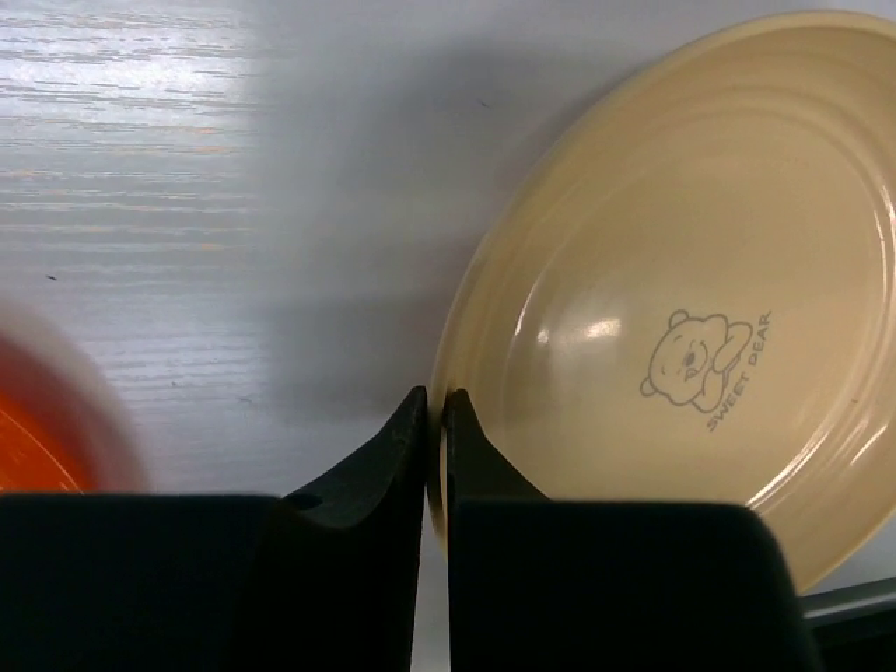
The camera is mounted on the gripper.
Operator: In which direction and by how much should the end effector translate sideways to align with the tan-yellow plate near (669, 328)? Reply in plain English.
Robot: Close to 0.070 meters right.
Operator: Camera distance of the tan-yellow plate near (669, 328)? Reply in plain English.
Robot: Estimated at 0.168 meters.
